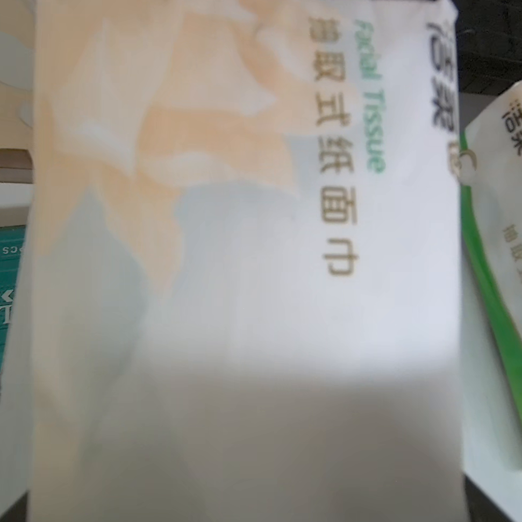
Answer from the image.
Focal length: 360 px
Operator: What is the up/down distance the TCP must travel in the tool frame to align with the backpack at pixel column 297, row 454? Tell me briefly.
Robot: No backpack in view, so I can't say.
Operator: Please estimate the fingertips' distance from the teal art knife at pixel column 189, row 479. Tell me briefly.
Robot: I can't see the teal art knife here.
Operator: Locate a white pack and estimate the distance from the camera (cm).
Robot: column 242, row 206, 6.0 centimeters
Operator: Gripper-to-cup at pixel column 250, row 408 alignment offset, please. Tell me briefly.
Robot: I can't tell, because I don't see any cup.
